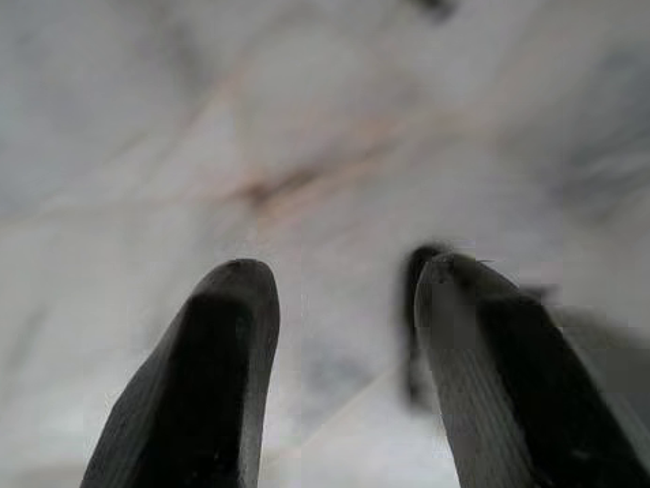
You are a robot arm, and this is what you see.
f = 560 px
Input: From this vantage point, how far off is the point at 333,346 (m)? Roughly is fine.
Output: 0.67 meters
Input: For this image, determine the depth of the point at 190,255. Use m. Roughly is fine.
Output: 0.70 meters
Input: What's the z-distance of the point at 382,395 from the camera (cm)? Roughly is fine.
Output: 67 centimeters
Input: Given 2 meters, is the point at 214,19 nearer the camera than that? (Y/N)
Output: Y
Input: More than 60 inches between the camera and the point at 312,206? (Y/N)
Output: N
